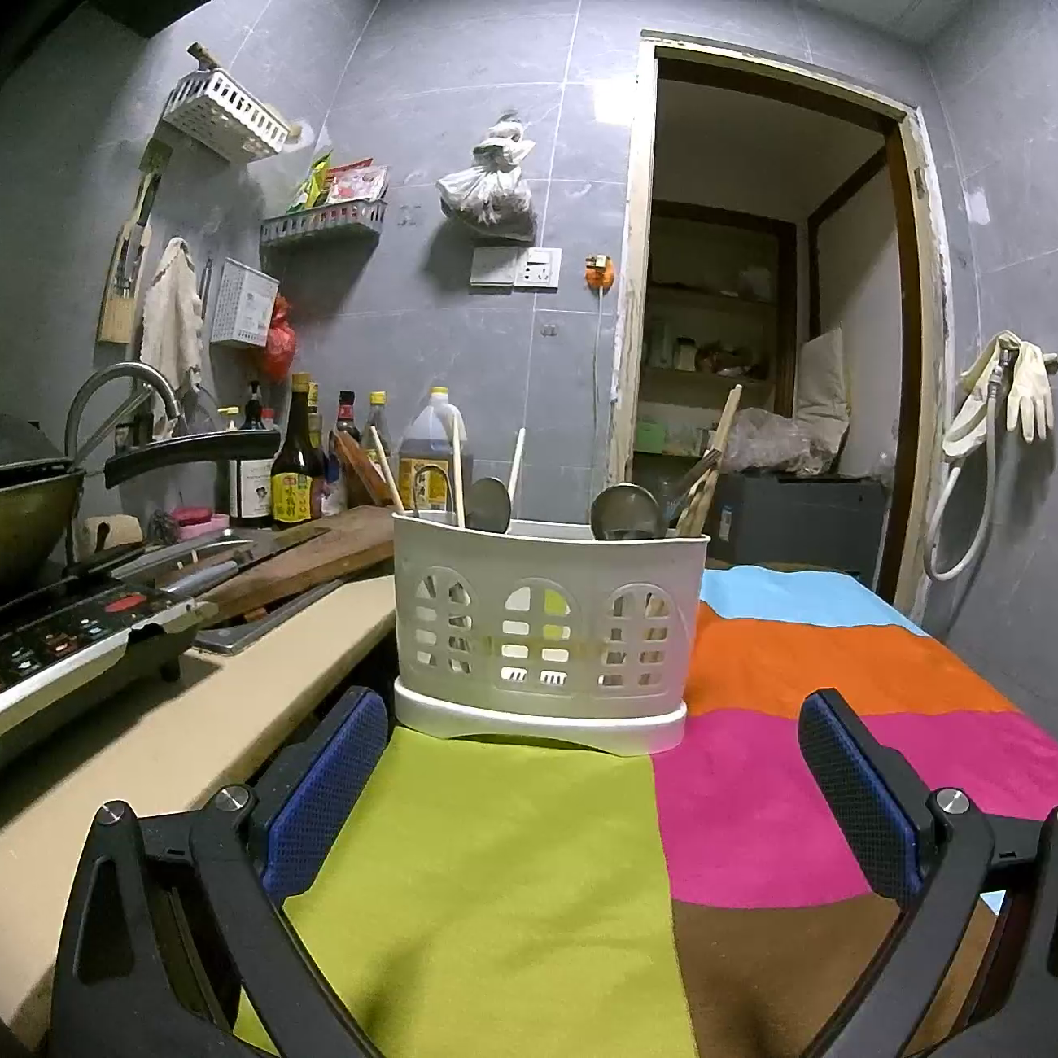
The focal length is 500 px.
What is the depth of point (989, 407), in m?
0.733
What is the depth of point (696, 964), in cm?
13.2
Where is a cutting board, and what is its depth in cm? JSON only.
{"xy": [356, 541], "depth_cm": 56.4}
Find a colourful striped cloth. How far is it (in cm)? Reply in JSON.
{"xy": [501, 898], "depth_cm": 16.0}
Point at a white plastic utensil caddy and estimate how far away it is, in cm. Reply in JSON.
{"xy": [542, 630], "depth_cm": 26.4}
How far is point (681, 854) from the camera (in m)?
0.194
